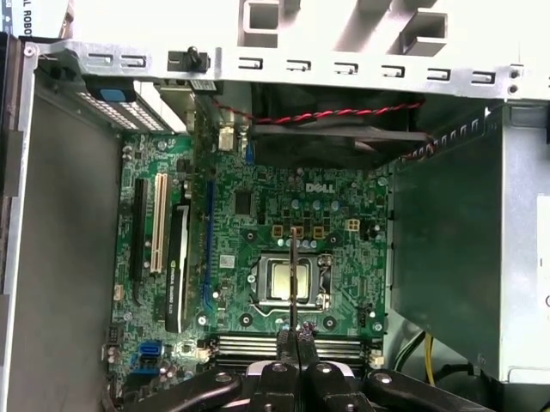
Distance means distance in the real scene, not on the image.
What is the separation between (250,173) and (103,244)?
0.459 feet

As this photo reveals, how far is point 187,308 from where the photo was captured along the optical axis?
0.236 m

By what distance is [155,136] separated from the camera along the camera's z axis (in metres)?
0.311

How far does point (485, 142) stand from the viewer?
18.6 cm

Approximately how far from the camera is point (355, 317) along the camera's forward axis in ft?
1.007

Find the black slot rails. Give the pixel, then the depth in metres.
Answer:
(241, 347), 0.302 metres

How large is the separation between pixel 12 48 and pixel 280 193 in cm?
20.9

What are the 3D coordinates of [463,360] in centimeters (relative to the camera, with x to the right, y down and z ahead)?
(17.9, 14.1, 31.8)

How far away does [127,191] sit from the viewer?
0.306 m

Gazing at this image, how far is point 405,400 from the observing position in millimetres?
97

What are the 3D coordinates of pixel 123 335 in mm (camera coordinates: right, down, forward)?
(-132, 110, 297)

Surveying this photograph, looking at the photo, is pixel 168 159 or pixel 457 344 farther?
pixel 168 159

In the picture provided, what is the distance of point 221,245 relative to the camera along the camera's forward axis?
1.009 feet

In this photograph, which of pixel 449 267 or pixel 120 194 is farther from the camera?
pixel 120 194

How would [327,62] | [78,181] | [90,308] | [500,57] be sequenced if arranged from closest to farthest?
1. [327,62]
2. [78,181]
3. [90,308]
4. [500,57]

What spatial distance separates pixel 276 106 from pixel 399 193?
0.181 metres

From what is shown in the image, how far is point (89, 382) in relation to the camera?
0.888ft

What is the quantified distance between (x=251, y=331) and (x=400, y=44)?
0.308 metres
